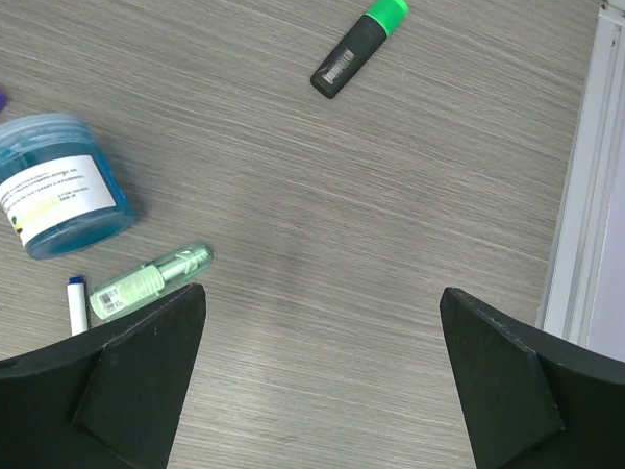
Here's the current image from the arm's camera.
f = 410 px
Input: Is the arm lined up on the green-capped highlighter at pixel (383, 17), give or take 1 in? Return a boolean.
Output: false
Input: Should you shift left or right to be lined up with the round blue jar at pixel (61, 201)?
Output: With the gripper as reference, the round blue jar at pixel (61, 201) sits to the left.
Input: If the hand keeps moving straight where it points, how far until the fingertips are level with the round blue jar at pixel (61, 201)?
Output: To be level with the round blue jar at pixel (61, 201), the gripper must still advance 9 cm.
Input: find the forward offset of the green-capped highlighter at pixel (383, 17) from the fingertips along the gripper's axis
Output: Only counting the approach direction, the green-capped highlighter at pixel (383, 17) is forward of the fingertip plane by 28 cm.
